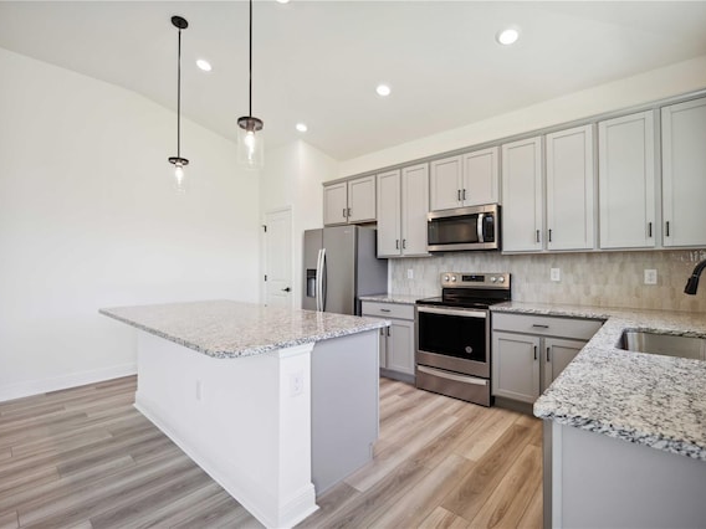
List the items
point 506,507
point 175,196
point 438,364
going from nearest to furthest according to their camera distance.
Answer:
point 506,507 < point 438,364 < point 175,196

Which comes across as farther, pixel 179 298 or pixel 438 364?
pixel 179 298

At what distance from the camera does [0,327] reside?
329cm

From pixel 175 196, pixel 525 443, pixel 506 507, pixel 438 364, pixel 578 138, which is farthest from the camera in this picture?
pixel 175 196

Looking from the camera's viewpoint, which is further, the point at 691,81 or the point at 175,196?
the point at 175,196

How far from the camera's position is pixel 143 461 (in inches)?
87.0

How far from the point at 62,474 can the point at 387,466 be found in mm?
1969

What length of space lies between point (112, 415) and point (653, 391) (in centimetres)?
363

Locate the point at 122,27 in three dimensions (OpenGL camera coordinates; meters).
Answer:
(-2.02, 2.08, -3.02)

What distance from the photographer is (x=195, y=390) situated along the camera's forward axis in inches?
87.0

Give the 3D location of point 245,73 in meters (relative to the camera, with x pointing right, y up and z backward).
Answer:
(-1.10, 1.96, -3.48)

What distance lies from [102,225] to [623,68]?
5197mm

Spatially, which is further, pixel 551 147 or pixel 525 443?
pixel 551 147

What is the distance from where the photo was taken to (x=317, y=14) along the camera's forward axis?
103 inches

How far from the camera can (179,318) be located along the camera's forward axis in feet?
7.46

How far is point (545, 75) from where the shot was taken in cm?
276

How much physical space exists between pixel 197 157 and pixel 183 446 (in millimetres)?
3569

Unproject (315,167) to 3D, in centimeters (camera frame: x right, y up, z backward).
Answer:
(-52, 135, -467)

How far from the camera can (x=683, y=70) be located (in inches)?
96.6

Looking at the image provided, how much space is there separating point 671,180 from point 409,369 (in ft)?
8.62

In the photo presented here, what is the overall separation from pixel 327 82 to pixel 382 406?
314 centimetres

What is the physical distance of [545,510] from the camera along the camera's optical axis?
2.84 ft

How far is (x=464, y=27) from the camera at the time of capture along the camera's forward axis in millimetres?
2451
